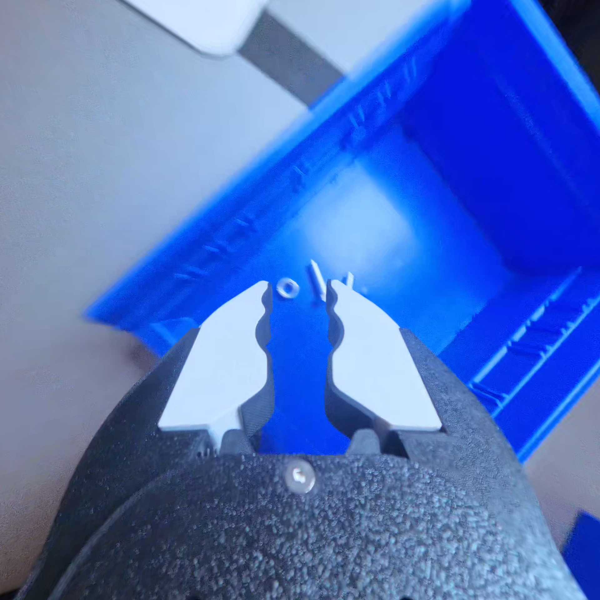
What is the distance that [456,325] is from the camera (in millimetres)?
248

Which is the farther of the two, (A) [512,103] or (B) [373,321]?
(A) [512,103]

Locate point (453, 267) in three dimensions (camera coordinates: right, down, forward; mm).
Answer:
(150, -32, 246)

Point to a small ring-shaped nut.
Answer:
(287, 288)

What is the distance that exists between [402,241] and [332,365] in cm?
19.6

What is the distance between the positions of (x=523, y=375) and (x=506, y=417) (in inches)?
1.27

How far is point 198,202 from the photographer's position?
0.216 metres

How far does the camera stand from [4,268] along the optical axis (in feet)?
0.653

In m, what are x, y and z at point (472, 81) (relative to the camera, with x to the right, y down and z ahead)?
(0.118, -0.149, 0.172)

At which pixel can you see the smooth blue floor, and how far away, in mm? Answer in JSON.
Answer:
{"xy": [406, 259], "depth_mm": 239}

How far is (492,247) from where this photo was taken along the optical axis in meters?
0.250

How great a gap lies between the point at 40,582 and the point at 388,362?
84 mm

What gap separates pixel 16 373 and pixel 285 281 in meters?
0.228

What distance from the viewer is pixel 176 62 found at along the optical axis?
20.8 cm

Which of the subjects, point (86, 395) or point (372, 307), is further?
point (86, 395)

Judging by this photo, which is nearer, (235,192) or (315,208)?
(235,192)

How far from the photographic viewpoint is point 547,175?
18.0 centimetres

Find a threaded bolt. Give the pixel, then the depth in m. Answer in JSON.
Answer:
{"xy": [316, 280], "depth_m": 0.218}

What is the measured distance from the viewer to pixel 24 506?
0.665ft

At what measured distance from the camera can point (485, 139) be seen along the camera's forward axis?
0.191m
